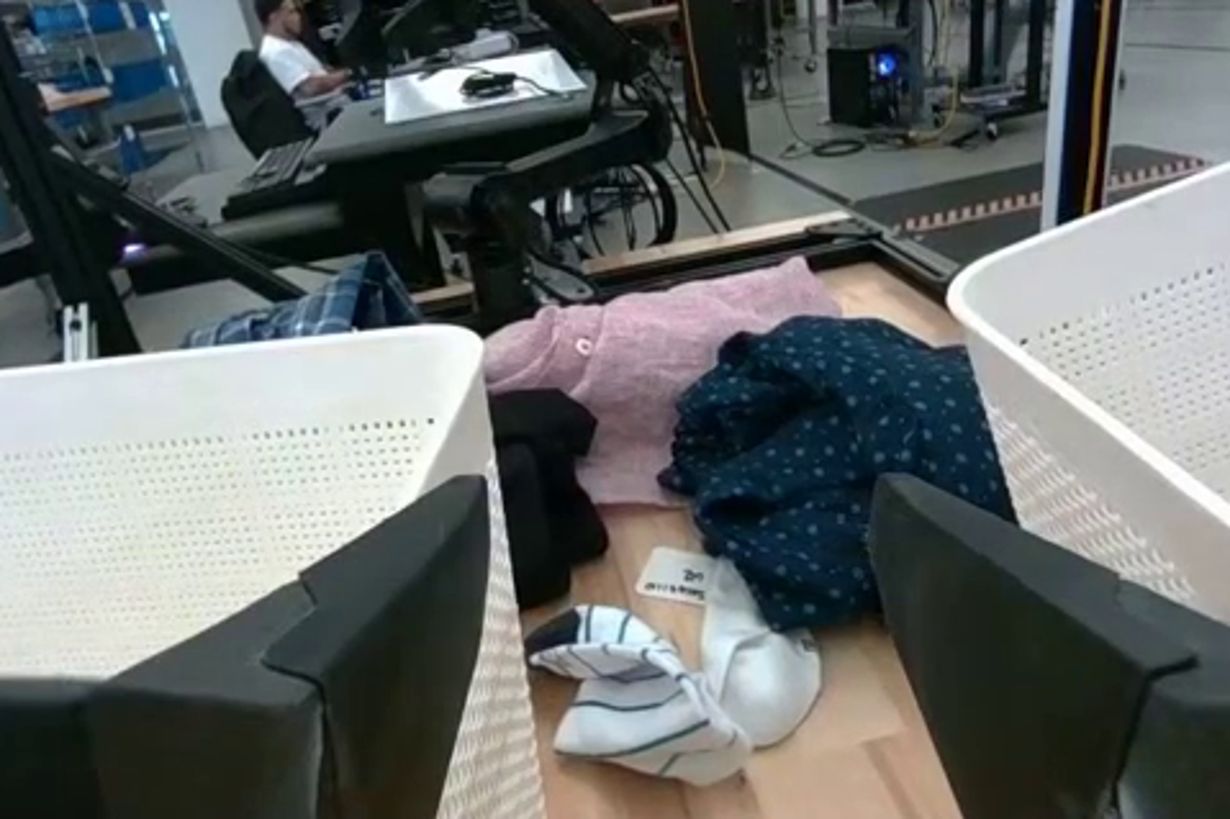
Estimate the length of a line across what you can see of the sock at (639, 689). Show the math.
Real size ≈ 6.0 cm
Opposite edges: (622, 764), (653, 632)
Size in pixels = √((653 - 622)² + (764 - 632)²) = 136 px
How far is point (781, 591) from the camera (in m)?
0.40
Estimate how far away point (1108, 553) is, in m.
0.18
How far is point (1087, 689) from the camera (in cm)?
6.5
